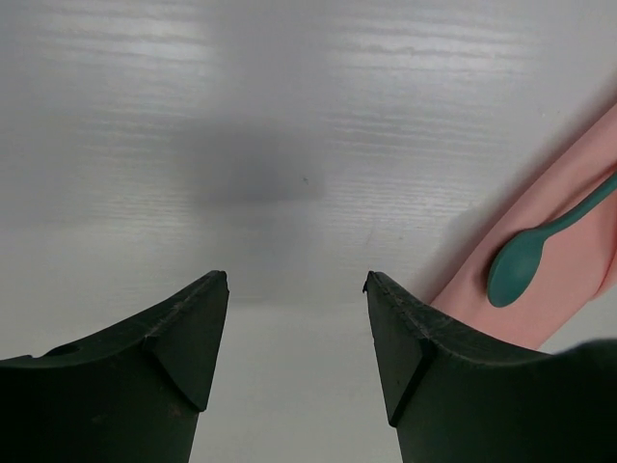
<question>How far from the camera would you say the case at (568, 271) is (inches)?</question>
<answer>Looks like 8.6 in.</answer>
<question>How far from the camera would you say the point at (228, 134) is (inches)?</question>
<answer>Looks like 6.4 in.</answer>
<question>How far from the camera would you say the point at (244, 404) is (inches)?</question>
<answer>Looks like 9.4 in.</answer>
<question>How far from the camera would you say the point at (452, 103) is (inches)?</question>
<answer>Looks like 6.8 in.</answer>
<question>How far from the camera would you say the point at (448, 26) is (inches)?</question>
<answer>Looks like 6.2 in.</answer>
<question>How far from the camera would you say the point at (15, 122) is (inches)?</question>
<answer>Looks like 5.8 in.</answer>
